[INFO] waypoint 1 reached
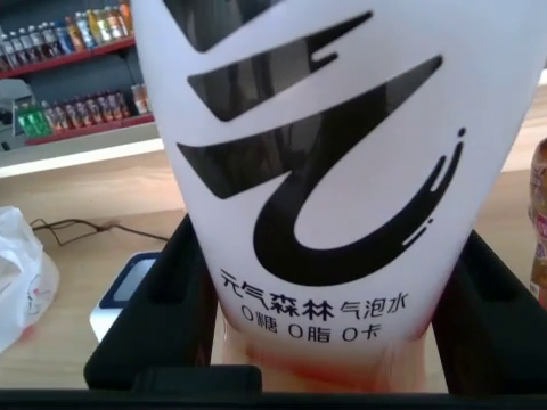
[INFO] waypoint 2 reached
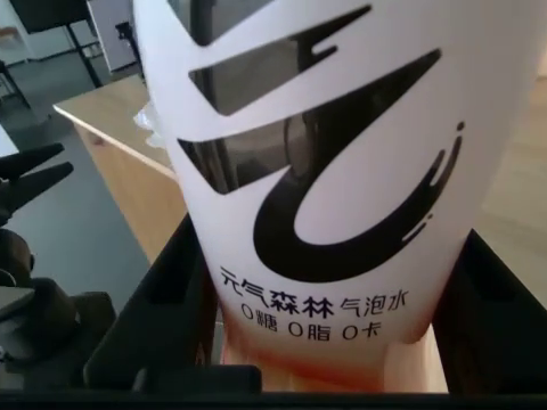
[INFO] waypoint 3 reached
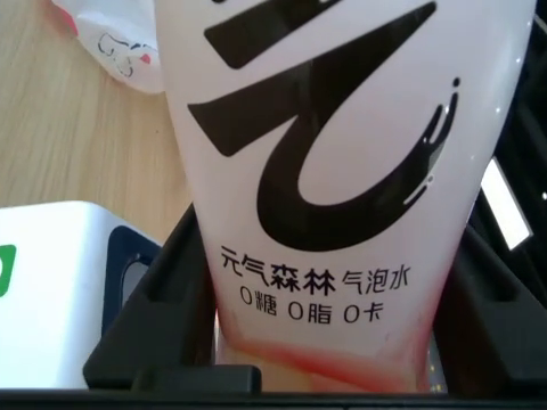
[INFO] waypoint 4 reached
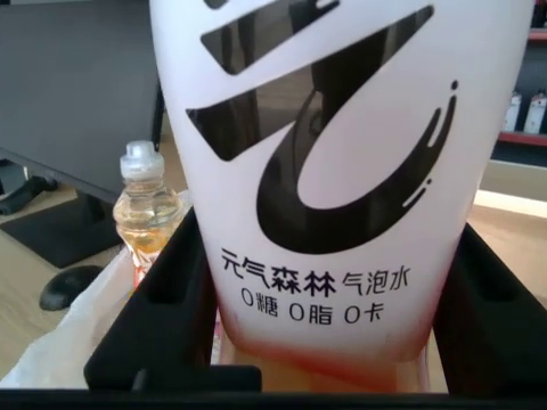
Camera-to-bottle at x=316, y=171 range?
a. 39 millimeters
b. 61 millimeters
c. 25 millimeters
b.
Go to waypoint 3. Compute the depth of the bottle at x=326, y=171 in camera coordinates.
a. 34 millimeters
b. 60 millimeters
b.
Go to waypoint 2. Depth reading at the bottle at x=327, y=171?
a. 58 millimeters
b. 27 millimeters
a.
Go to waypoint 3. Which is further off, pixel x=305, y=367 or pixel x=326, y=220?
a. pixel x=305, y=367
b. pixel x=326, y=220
a.
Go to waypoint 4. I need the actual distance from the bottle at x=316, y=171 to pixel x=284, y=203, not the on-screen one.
8 millimeters
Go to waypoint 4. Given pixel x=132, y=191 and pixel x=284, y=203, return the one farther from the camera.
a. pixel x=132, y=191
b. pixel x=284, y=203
a.
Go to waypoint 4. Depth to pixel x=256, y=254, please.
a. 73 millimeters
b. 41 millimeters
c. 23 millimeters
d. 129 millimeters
a.
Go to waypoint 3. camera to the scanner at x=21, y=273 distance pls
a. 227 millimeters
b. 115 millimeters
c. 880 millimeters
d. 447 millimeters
b.
